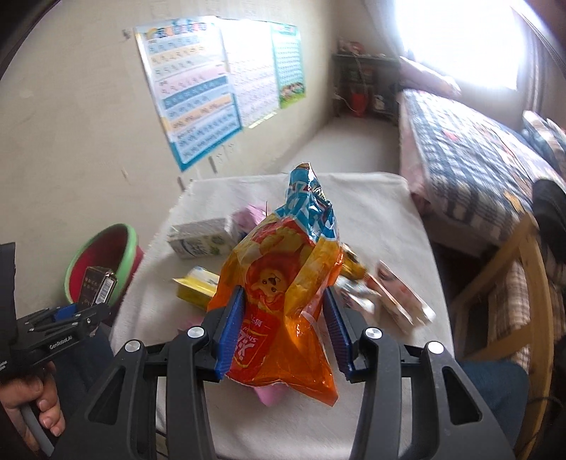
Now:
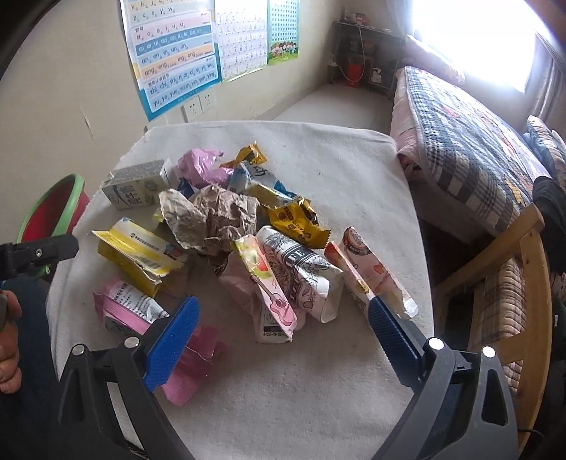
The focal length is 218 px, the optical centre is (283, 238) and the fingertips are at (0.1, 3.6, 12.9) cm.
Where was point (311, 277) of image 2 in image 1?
[360, 301]
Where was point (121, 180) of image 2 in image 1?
[188, 235]
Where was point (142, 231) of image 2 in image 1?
[217, 278]
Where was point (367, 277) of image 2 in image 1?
[396, 295]
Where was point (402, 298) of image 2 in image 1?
[422, 307]
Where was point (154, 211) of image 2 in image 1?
[222, 261]
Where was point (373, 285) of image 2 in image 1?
[400, 300]
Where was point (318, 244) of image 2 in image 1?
[359, 276]
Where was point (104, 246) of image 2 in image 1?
[185, 291]
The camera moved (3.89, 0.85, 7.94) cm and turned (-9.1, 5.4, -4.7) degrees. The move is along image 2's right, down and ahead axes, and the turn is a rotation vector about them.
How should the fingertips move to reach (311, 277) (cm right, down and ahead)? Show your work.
In image 1: (360, 301)
Lens distortion: too large to triangulate
Depth ≈ 17.1 cm
Right of the camera = (x − centre x) × depth ÷ focal length = (311 − 283) × 17.1 ÷ 218 = 2.2 cm
Down from the camera = (y − centre y) × depth ÷ focal length = (277 − 238) × 17.1 ÷ 218 = 3.1 cm
From the fingertips = (right, down, depth) − fingertips = (2.2, 3.1, 17.1) − (0.1, 3.6, 12.9) = (2.1, -0.5, 4.2) cm
Would closing now pinch that exact spot? no
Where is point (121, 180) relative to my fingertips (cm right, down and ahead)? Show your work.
In image 1: (188, 235)
Lens distortion: too large to triangulate
Depth ≈ 22.7 cm
Right of the camera ≈ -21.9 cm
Down from the camera ≈ -7.8 cm
From the fingertips = (right, down, depth) − fingertips = (-21.9, -7.8, 22.7) − (0.1, 3.6, 12.9) = (-22.0, -11.4, 9.8) cm
Would closing now pinch that exact spot? no
